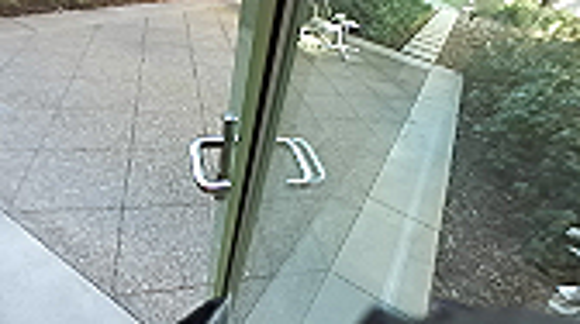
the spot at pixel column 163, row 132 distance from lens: 1.80m
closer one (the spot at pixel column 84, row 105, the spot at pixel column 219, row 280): the spot at pixel column 219, row 280
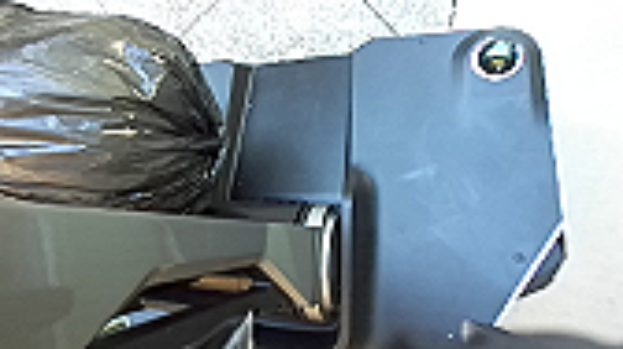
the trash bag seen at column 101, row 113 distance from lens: 0.26m
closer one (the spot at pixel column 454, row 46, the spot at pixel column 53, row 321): the spot at pixel column 53, row 321
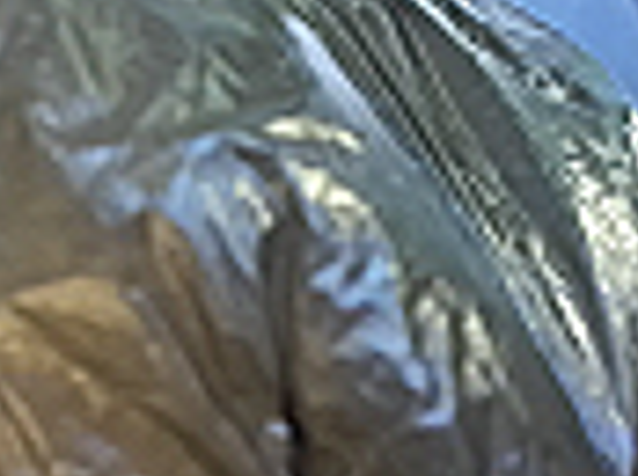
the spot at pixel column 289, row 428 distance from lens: 0.13m
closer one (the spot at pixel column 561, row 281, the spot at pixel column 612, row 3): the spot at pixel column 561, row 281
